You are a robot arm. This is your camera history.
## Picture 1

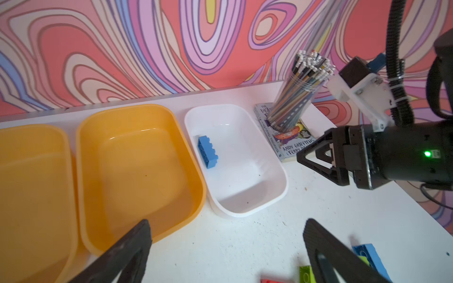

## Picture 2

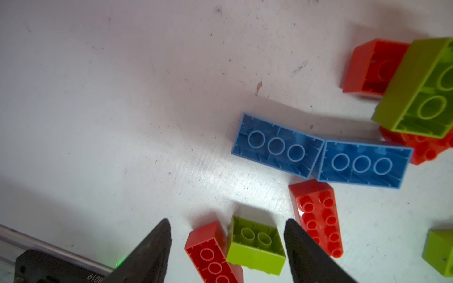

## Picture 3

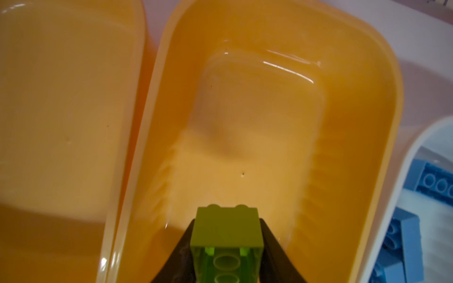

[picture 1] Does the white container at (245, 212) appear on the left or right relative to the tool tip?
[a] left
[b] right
b
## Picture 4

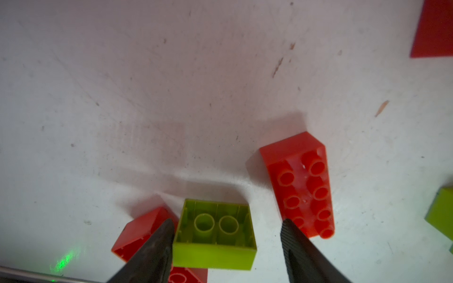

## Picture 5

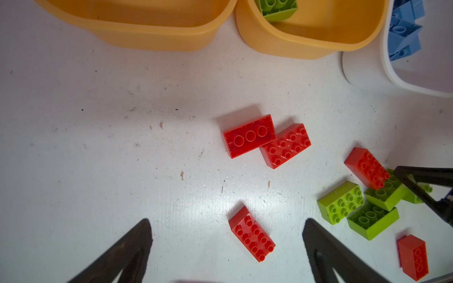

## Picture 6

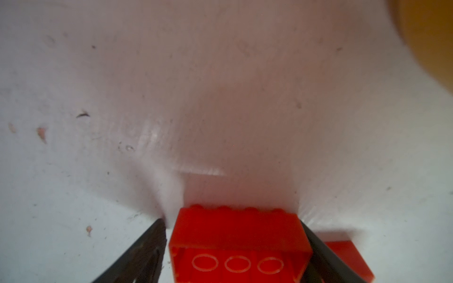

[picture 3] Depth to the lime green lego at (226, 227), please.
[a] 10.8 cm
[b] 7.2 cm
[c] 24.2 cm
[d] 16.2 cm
b
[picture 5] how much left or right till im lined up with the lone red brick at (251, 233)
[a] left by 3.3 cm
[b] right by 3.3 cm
b
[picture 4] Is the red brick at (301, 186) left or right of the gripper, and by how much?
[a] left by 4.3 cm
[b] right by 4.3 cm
b
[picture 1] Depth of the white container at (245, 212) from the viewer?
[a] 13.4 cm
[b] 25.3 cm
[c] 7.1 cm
b
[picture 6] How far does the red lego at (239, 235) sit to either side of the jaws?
right by 0.6 cm
